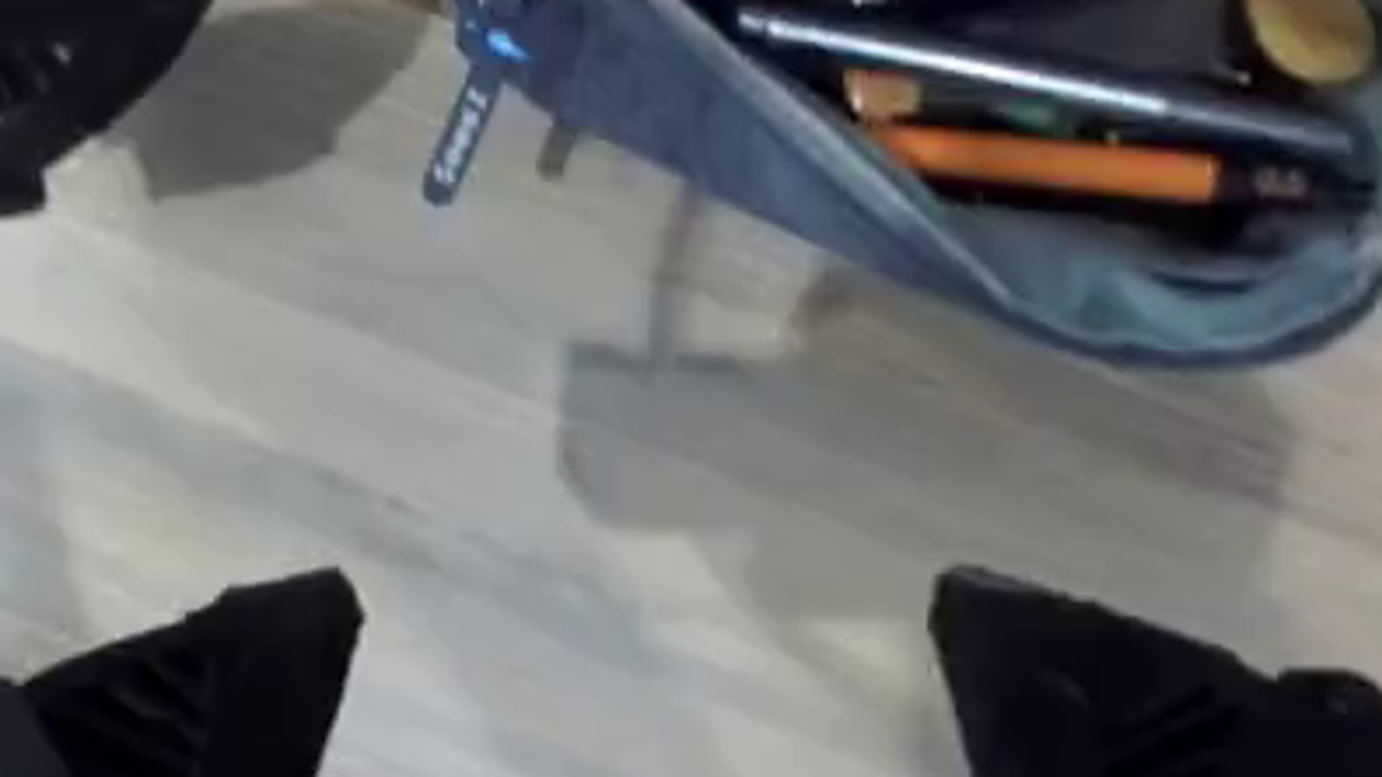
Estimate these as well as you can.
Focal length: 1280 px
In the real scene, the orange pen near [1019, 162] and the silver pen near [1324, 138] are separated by 0.064 metres, point to point.
